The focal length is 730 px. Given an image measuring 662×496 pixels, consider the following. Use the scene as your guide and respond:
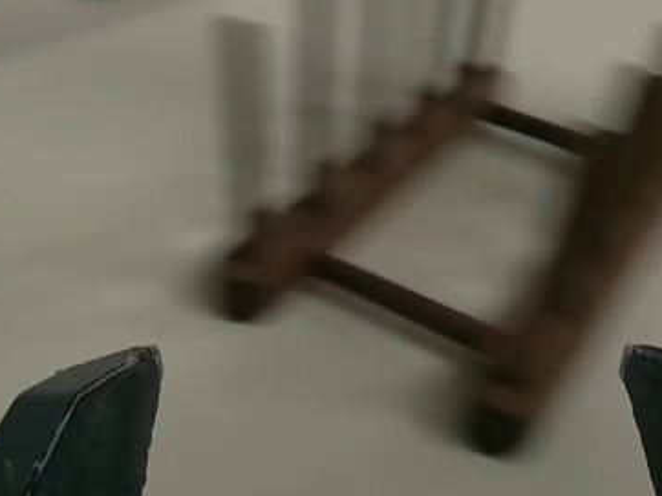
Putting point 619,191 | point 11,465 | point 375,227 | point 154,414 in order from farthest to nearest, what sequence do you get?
point 375,227 > point 619,191 > point 154,414 > point 11,465

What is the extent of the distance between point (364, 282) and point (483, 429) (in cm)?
6.8

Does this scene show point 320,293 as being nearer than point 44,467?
No

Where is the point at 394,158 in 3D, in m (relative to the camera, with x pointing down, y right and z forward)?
(-0.036, 0.026, 0.300)

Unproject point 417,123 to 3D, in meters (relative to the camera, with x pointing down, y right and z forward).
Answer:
(-0.055, 0.039, 0.328)

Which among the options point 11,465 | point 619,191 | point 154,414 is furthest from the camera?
point 619,191

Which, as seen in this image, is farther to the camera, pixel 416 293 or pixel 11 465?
pixel 416 293

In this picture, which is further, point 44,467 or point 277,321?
point 277,321

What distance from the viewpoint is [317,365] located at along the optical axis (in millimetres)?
223

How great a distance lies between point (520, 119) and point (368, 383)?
7.10 inches

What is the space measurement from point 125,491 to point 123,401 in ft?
0.035

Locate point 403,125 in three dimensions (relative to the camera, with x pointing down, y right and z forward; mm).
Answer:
(-54, 32, 329)

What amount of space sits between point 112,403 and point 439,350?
0.162 meters

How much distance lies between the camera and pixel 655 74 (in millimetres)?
214

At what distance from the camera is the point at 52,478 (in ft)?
0.216

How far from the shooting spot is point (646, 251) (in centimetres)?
28.5

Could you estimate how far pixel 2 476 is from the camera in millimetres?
64

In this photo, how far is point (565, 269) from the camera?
225 millimetres

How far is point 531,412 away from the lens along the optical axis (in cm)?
19.1

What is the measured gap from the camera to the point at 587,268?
0.777 feet

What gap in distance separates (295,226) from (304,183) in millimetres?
52

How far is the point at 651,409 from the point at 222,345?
0.508ft

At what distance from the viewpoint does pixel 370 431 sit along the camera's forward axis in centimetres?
20.3
